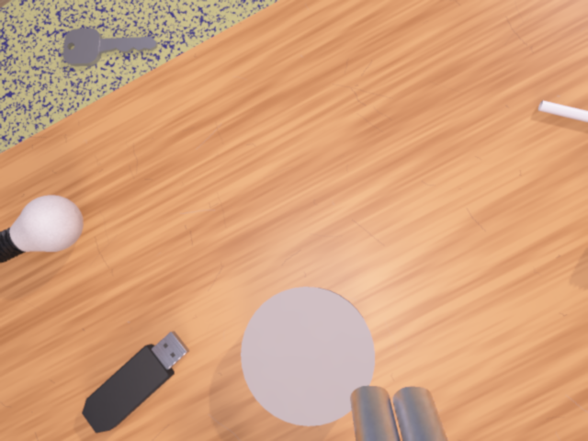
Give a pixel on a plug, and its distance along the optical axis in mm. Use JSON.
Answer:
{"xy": [133, 383], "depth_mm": 198}

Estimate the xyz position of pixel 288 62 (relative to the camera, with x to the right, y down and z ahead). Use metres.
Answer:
(-0.002, -0.078, 0.221)

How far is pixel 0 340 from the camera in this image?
21.8 cm

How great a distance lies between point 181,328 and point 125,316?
28mm

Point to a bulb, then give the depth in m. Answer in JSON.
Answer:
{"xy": [42, 228], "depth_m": 0.196}

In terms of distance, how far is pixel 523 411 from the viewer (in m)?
0.185

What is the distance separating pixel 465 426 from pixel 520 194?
10.3 cm

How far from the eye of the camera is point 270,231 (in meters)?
0.210

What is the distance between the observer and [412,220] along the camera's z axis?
20.2 cm

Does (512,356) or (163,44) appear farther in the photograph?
(163,44)

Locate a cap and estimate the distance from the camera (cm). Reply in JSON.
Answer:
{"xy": [307, 356], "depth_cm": 18.2}

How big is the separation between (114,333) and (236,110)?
0.122m

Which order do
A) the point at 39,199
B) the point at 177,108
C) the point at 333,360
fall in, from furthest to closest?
the point at 177,108 → the point at 39,199 → the point at 333,360

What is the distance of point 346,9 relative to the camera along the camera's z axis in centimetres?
22.2

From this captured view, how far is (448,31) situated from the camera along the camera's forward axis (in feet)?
0.701

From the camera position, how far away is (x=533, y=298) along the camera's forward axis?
191mm

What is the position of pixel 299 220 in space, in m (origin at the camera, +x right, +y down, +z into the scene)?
(0.003, 0.000, 0.209)

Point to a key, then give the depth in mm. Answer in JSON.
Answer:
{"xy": [97, 45], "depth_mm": 233}

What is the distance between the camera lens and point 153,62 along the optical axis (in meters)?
0.231

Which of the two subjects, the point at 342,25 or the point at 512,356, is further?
the point at 342,25

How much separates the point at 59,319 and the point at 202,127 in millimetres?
116
